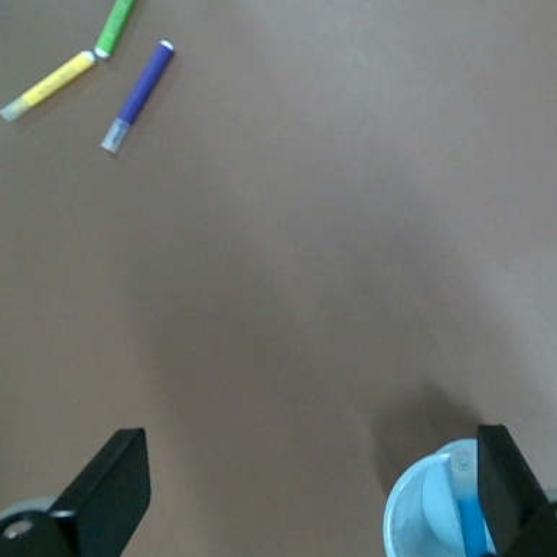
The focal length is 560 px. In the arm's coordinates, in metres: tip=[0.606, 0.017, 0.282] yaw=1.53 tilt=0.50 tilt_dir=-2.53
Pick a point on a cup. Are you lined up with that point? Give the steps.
Cup: pixel (416, 533)
Going straight down, the gripper lands at: (449, 404)
Offset right in the picture: about -0.021 m
Offset up in the picture: about -0.081 m
Picture right, in the arm's axes = (cos(yaw), sin(yaw)) = (cos(1.53), sin(1.53)) = (0.041, 0.999)
Picture up, in the arm's axes = (-sin(yaw), cos(yaw)) = (-0.999, 0.041)
Move = offset right * picture right + offset up * picture up = -0.021 * (0.041, 0.999) + (-0.081) * (-0.999, 0.041) = (0.080, -0.024) m
Goal = tip + move = (0.606, 0.017) + (0.080, -0.024) = (0.686, -0.007) m
Length of the move = sqrt(0.080^2 + (-0.024)^2) = 0.084 m
Lined up (within 0.02 m)? 0.084 >= 0.02, so no
